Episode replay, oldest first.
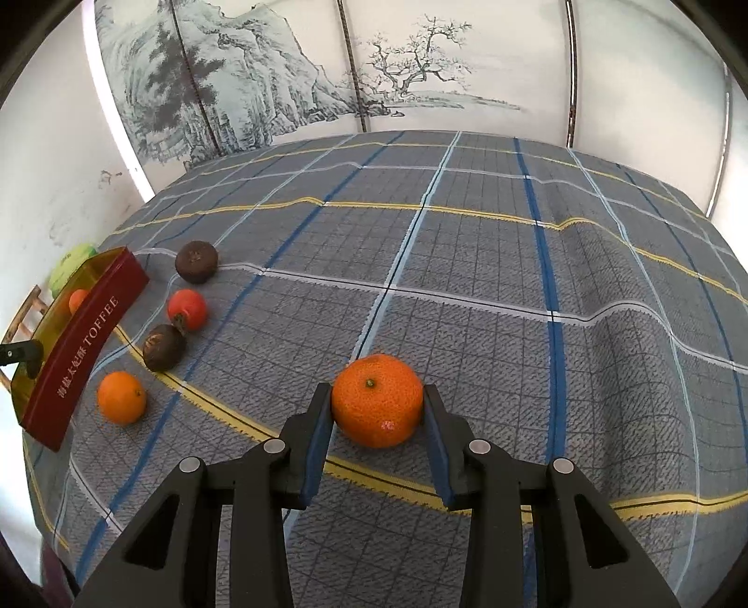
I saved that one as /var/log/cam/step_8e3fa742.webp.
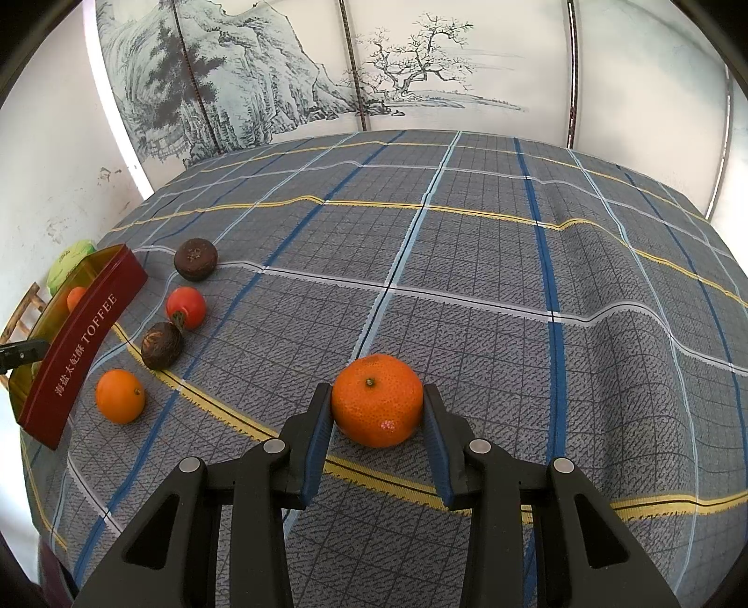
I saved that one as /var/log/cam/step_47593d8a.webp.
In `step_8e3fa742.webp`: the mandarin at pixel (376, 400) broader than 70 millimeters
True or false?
false
